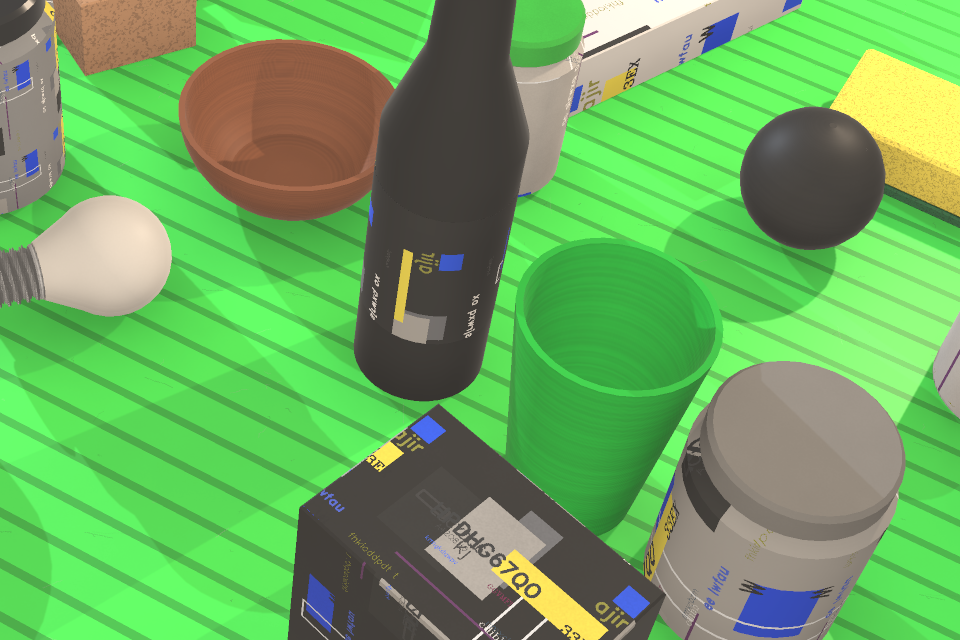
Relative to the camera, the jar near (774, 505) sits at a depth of fifty-eight centimetres.
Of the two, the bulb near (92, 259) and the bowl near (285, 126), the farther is the bowl.
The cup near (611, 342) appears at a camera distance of sixty-eight centimetres.
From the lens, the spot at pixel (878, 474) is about sixty centimetres away.
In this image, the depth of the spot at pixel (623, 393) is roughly sixty centimetres.
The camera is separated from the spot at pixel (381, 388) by seventy-three centimetres.
